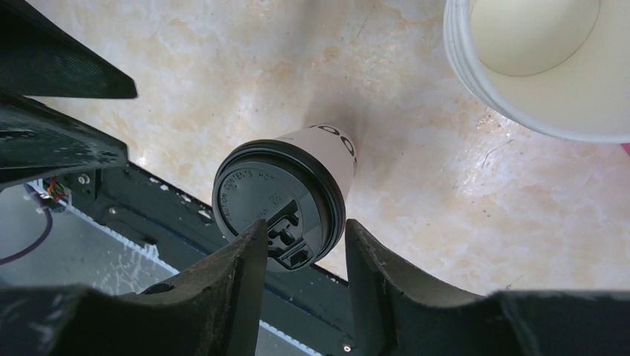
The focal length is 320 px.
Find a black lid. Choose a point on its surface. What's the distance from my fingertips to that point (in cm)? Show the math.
Where the fingertips would meet: pixel (306, 224), depth ≈ 14.9 cm
Black lid: pixel (267, 189), depth ≈ 19.1 cm
Ahead = object depth − fingertip depth = 19.1 − 14.9 = 4.2 cm
Right of the fingertips ≈ -2.4 cm
Down from the fingertips ≈ -1.5 cm
Straight-line distance = √(ahead² + right² + down²) = √(4.2² + (-2.4)² + (-1.5)²) = 5.1 cm
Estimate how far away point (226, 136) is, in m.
0.335
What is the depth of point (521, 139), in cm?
24.7
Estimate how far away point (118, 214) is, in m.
0.429
